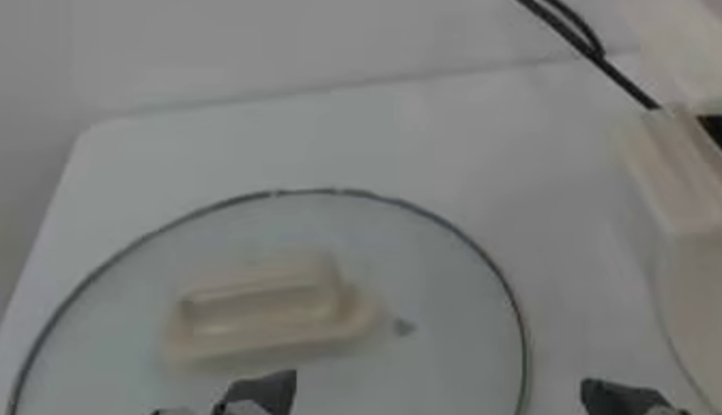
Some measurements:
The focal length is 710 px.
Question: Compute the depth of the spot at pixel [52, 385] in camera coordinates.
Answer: roughly 397 millimetres

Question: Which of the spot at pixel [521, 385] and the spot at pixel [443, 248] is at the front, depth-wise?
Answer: the spot at pixel [521, 385]

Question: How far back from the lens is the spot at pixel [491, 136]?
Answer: roughly 545 millimetres

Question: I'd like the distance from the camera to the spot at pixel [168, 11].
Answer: roughly 565 millimetres

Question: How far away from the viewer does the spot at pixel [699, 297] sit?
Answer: roughly 333 millimetres

